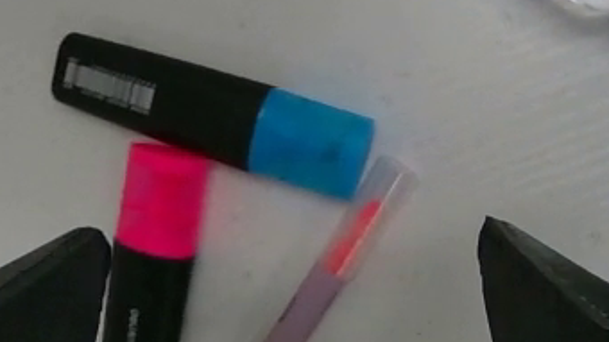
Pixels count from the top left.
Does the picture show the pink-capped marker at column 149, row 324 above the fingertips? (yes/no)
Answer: No
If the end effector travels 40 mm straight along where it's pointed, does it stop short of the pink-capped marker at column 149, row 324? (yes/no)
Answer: No
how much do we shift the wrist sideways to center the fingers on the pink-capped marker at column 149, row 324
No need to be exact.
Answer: Left by 2 in
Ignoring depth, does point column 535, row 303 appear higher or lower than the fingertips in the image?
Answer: Lower
